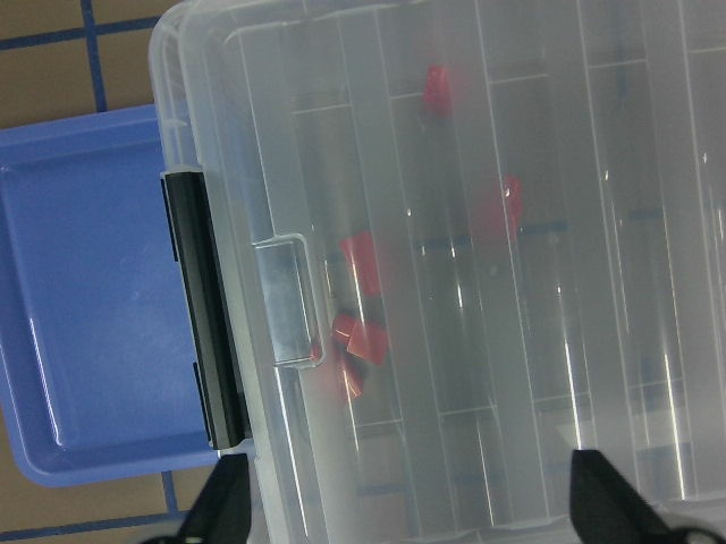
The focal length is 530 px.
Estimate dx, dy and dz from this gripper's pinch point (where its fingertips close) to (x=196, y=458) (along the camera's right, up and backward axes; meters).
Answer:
(-0.174, -0.119, -0.342)

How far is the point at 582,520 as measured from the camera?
137 mm

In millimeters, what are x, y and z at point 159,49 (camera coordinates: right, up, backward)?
(-117, 127, -297)

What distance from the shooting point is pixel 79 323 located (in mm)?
511

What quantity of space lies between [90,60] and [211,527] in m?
0.51

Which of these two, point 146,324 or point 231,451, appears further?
point 146,324

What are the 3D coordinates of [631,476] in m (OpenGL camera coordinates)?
(0.144, -0.110, -0.285)

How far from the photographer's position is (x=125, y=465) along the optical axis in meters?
0.50

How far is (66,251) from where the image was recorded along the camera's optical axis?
505mm

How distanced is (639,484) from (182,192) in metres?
0.30

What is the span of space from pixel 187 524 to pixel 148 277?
0.43 m

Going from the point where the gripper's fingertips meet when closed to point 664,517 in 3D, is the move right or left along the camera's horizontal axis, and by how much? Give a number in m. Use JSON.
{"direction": "right", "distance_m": 0.147}

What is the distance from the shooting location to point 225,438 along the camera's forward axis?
0.32 meters

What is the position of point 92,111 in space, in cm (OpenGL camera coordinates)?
(-25.6, 15.3, -49.3)

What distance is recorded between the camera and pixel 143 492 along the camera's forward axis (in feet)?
1.73

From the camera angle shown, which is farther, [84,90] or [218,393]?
[84,90]

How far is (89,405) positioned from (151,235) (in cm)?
18.1

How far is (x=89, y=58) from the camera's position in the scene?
48.9 cm

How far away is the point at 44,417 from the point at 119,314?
0.13m

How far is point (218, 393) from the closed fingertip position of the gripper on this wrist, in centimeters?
18.4

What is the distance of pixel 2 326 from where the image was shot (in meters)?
0.49

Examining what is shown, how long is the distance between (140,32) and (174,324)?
27.6 cm

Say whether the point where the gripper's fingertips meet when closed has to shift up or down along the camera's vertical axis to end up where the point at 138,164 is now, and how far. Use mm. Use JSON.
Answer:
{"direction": "up", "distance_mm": 161}

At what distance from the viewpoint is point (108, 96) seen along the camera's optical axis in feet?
1.61

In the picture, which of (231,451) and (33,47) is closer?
(231,451)
